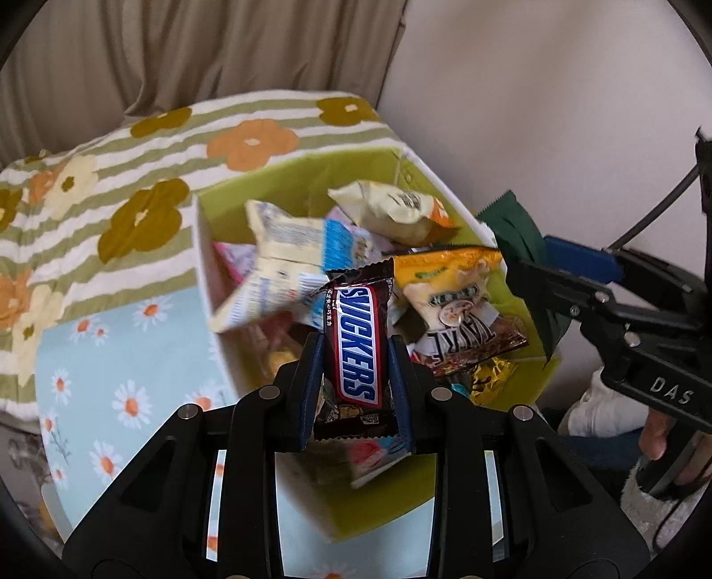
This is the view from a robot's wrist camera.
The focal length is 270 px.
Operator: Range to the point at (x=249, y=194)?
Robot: 27.4 centimeters
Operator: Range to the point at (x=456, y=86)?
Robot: 79.6 centimeters
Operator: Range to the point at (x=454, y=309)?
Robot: 22.2 centimeters
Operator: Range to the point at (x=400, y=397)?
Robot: 8.3 centimeters
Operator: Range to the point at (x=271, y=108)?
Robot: 90.2 centimeters
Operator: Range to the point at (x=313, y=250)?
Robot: 19.5 centimeters
